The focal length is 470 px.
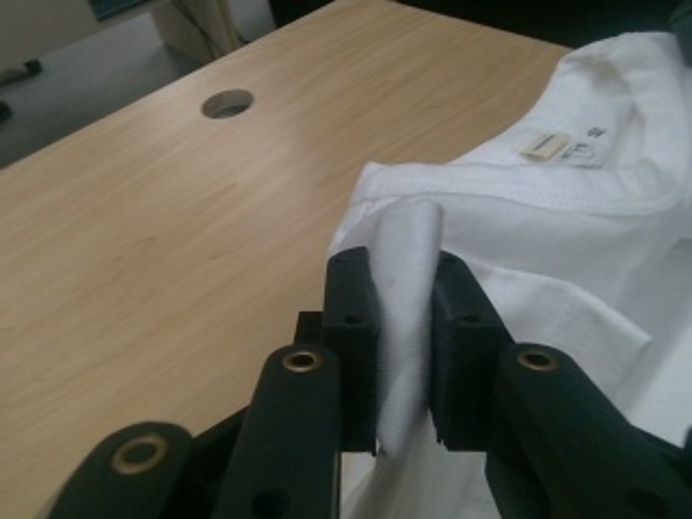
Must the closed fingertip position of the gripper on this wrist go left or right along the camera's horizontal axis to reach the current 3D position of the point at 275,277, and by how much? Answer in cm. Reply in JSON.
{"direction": "left", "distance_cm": 5.2}

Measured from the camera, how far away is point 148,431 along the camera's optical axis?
6.2cm

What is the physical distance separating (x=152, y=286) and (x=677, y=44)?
0.971ft

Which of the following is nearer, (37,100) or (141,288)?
(141,288)

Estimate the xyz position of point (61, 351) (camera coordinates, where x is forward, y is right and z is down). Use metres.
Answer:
(0.269, -0.164, 0.053)

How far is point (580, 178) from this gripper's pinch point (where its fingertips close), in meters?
0.100

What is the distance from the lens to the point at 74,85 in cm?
176.0

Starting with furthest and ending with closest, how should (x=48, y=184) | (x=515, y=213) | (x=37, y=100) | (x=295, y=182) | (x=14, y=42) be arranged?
(x=37, y=100)
(x=14, y=42)
(x=48, y=184)
(x=295, y=182)
(x=515, y=213)

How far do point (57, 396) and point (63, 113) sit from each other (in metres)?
1.720

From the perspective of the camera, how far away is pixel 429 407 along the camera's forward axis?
90 millimetres

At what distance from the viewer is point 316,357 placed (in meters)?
0.074

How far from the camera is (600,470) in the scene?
51mm

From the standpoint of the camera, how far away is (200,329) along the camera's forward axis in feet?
0.881

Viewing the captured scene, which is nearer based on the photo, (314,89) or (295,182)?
(295,182)

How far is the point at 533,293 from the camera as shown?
13.8 cm

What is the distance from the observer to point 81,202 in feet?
1.182

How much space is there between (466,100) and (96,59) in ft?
6.517

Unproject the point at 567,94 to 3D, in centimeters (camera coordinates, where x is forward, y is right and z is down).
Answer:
(20.0, 9.5, -7.1)

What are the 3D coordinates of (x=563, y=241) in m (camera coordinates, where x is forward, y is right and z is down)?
(0.160, 0.074, -0.006)

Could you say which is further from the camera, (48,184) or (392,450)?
(48,184)

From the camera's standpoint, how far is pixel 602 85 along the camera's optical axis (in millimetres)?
200

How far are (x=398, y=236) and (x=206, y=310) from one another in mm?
200

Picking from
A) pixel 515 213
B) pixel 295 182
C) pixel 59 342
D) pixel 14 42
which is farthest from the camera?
pixel 14 42

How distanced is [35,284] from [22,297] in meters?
0.011

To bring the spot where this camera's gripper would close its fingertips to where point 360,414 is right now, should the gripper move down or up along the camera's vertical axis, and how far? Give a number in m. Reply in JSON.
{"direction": "down", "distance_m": 0.019}

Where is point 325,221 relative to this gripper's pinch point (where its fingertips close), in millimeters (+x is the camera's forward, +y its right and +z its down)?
(201, -23, -33)

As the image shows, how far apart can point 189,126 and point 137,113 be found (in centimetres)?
6.7
